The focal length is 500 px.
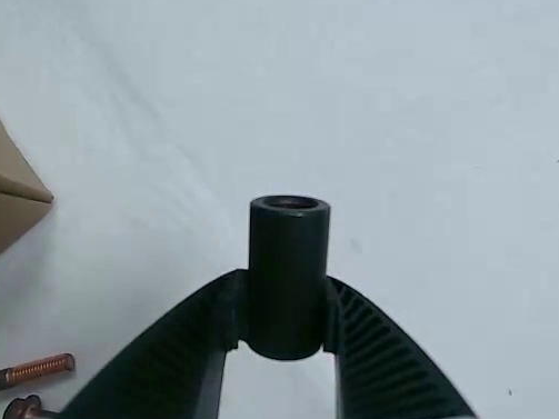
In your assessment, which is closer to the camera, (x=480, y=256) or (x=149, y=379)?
(x=149, y=379)

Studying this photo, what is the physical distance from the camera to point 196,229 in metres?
0.26

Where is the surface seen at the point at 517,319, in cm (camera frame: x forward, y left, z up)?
(22.8, -11.0, -5.1)

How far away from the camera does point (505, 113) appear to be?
24.2 cm

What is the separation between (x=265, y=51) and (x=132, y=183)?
0.319 feet

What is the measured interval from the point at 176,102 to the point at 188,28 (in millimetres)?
41

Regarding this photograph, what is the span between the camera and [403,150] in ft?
0.81

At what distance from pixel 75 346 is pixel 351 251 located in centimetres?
14.6

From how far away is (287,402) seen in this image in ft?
0.78

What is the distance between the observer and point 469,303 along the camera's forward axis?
0.23m

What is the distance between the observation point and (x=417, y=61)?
252mm

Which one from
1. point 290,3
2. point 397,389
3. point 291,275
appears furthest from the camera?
point 290,3

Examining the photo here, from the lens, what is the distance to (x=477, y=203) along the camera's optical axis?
238 millimetres

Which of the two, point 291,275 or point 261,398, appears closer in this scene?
point 291,275

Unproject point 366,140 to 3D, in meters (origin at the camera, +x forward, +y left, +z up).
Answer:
(0.250, -0.043, 0.035)

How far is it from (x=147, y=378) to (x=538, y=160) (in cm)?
21.3

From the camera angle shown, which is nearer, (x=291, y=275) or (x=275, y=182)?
(x=291, y=275)

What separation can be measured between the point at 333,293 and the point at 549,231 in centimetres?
15.1

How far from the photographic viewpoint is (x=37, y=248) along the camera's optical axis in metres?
0.27

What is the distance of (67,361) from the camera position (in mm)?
249

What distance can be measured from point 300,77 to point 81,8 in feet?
0.42

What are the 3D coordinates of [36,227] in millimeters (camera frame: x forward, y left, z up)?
(267, 126, -9)

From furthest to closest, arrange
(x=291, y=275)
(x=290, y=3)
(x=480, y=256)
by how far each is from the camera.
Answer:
(x=290, y=3)
(x=480, y=256)
(x=291, y=275)
